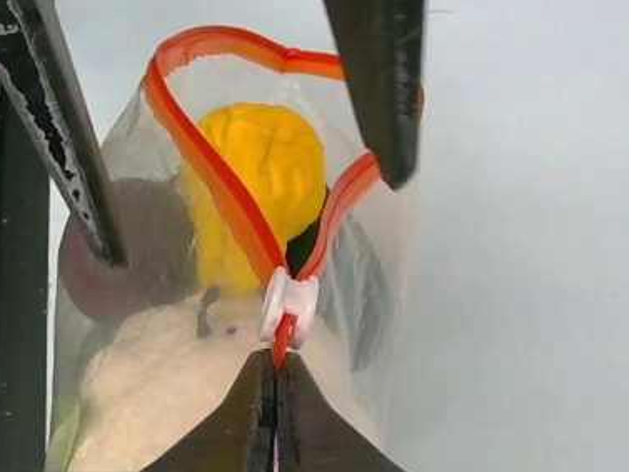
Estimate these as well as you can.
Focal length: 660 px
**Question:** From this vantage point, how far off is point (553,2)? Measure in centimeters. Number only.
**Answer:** 61.2

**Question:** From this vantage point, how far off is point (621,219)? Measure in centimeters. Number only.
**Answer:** 52.2

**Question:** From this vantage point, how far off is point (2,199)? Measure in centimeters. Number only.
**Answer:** 44.7

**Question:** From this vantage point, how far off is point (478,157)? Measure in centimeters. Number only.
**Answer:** 52.1

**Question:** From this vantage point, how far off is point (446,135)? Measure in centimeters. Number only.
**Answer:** 52.4

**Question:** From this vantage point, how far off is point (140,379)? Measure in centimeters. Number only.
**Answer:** 22.9

